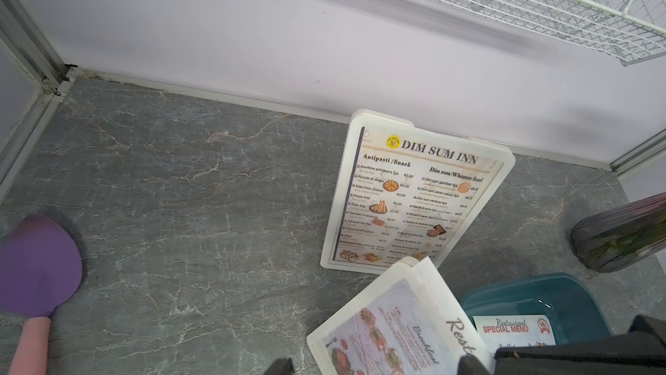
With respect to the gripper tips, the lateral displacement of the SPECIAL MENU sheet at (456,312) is 0.051 metres right.
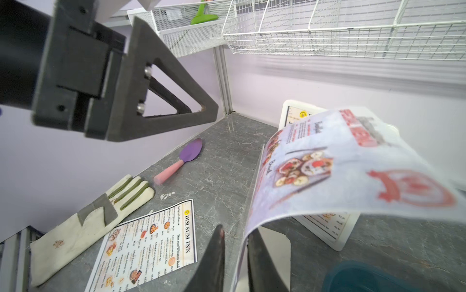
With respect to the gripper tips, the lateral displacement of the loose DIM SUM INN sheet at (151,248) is 0.176 metres left.
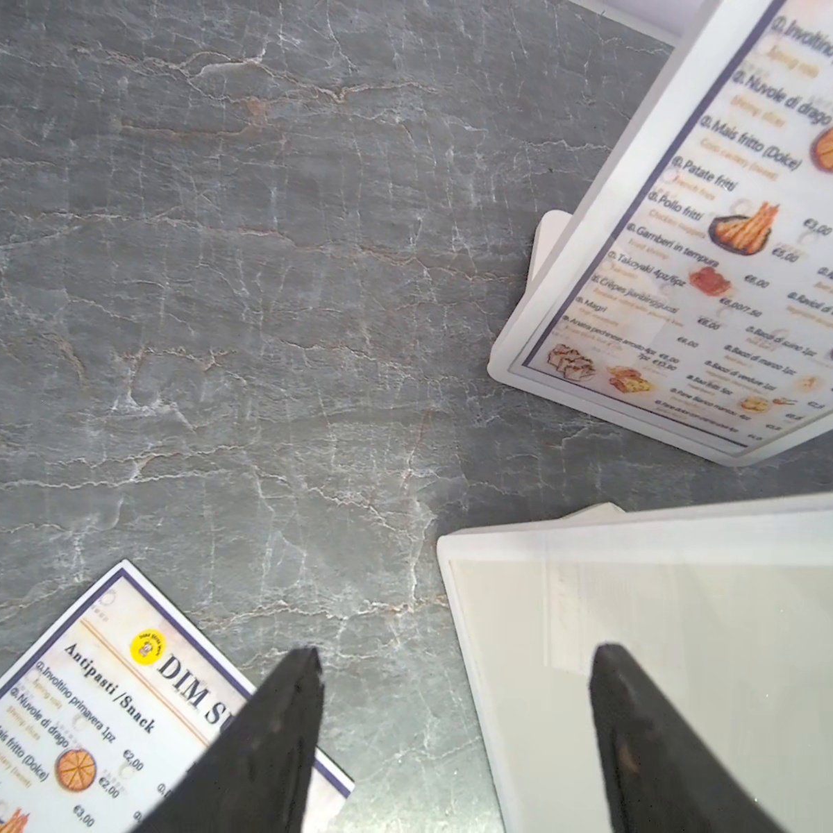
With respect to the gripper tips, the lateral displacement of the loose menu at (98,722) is 0.145 metres left.
